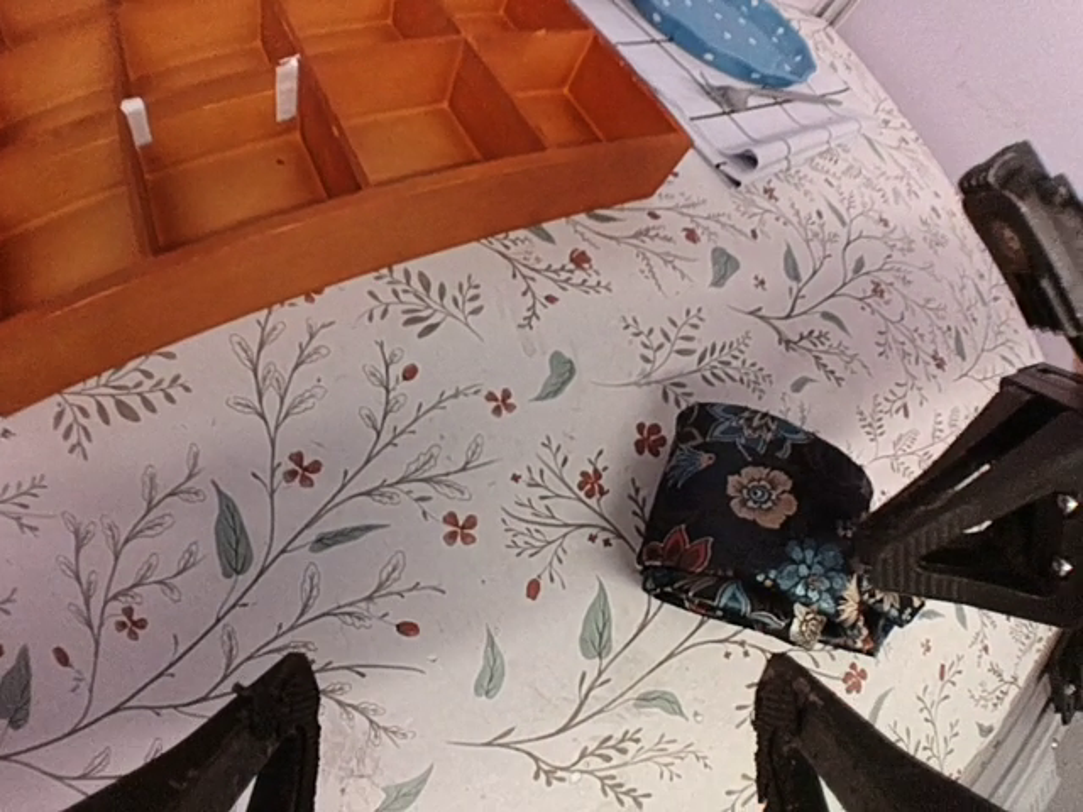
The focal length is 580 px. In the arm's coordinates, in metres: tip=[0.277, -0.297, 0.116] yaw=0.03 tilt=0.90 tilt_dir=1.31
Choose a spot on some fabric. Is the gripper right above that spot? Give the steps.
Fabric: at (762, 499)
Where the gripper would land: (432, 659)
Gap right in the picture ~ 0.104 m
Gap up in the picture ~ 0.053 m
Picture right, in the arm's axes = (cos(yaw), sin(yaw)) = (cos(0.03), sin(0.03)) = (1.000, 0.030)
Picture up, in the arm's axes = (-sin(yaw), cos(yaw)) = (-0.030, 1.000)
Move = gap right * picture right + gap up * picture up = 0.104 * (1.000, 0.030) + 0.053 * (-0.030, 1.000) = (0.102, 0.056) m
Goal = tip + move = (0.277, -0.297) + (0.102, 0.056) = (0.379, -0.241) m
Length of the move = sqrt(0.102**2 + 0.056**2) = 0.116 m
Lined up (within 0.02 m)? 0.116 >= 0.02, so no
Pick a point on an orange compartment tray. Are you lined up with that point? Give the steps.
Orange compartment tray: at (437, 126)
Where the gripper would land: (432, 659)
Gap right in the picture ~ -0.018 m
Gap up in the picture ~ 0.250 m
Picture right, in the arm's axes = (cos(yaw), sin(yaw)) = (cos(0.03), sin(0.03)) = (1.000, 0.030)
Picture up, in the arm's axes = (-sin(yaw), cos(yaw)) = (-0.030, 1.000)
Move = gap right * picture right + gap up * picture up = -0.018 * (1.000, 0.030) + 0.250 * (-0.030, 1.000) = (-0.025, 0.249) m
Goal = tip + move = (0.277, -0.297) + (-0.025, 0.249) = (0.252, -0.048) m
Length of the move = sqrt((-0.025)**2 + 0.249**2) = 0.250 m
Lined up (within 0.02 m)? 0.250 >= 0.02, so no
